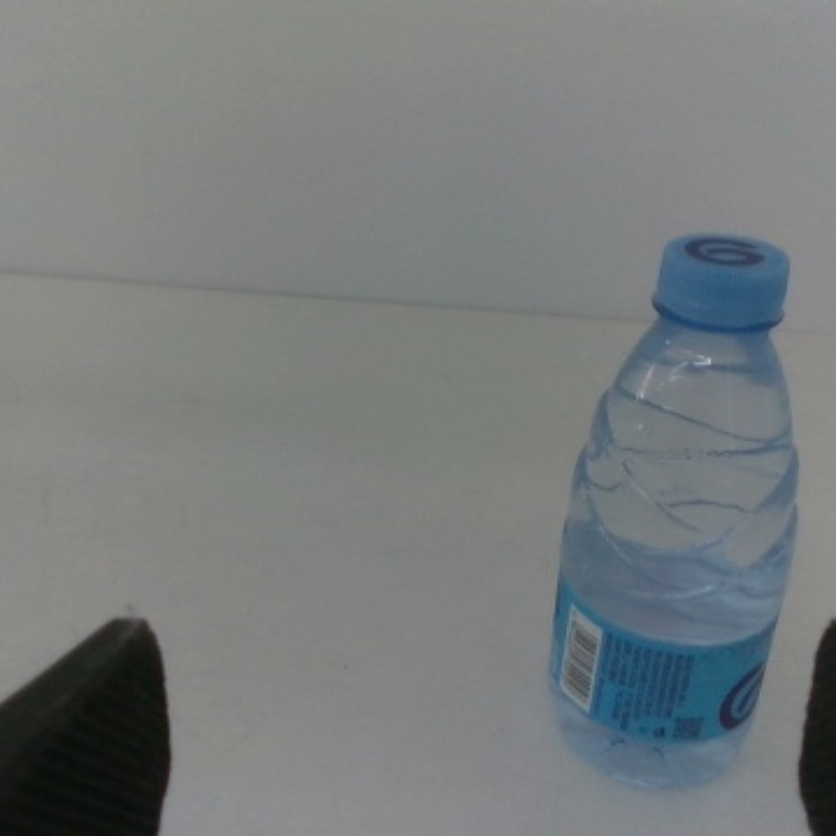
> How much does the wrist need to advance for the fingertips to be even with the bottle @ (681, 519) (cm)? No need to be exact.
For the fingertips to be even with the bottle @ (681, 519), the arm must advance 14 cm.
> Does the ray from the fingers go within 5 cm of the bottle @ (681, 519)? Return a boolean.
false
